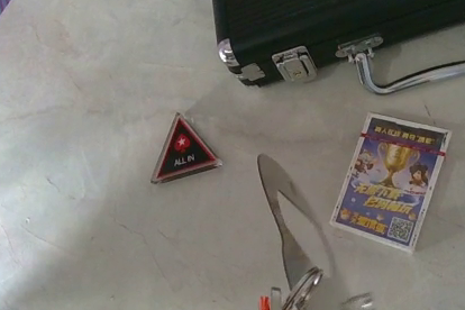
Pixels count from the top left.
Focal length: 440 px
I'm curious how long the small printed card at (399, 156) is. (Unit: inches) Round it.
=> 3 in
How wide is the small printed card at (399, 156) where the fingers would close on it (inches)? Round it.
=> 2 in
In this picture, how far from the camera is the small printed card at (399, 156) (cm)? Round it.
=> 31 cm
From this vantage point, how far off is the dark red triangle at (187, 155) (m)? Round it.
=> 0.39 m
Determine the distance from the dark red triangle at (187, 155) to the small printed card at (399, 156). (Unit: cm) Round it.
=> 18 cm
